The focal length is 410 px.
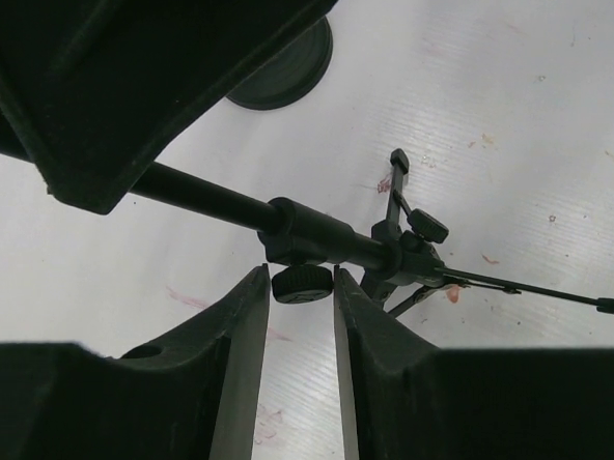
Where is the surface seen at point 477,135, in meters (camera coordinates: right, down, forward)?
(0.128, -0.071, 0.299)

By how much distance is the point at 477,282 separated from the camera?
281mm

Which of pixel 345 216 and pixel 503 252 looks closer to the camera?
pixel 503 252

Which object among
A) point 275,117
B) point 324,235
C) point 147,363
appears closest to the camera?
point 147,363

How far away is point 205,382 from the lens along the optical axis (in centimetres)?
6.5

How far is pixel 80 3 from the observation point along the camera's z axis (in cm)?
6.6

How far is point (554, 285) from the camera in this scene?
0.882 feet

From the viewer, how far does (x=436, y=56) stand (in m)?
0.32

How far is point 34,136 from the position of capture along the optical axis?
3.15 inches

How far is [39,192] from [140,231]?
11.9 cm

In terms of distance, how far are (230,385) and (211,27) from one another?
2.73 inches

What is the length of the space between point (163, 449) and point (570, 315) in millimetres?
286

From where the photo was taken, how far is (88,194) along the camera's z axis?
96 mm

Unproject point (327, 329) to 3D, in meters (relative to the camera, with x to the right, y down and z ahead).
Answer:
(0.015, 0.074, 0.300)

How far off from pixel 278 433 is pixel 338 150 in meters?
0.22

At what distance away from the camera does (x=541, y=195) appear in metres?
0.28

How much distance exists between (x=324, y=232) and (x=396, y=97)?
20.4 centimetres

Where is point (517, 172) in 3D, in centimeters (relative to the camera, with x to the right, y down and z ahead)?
(15.2, -4.2, 28.7)

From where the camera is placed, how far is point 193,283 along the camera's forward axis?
0.33 m

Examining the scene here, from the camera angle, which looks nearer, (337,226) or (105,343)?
(337,226)

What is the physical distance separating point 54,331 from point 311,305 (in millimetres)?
230

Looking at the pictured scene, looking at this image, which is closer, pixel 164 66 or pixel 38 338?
pixel 164 66

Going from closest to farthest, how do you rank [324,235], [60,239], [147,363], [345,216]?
1. [147,363]
2. [324,235]
3. [345,216]
4. [60,239]
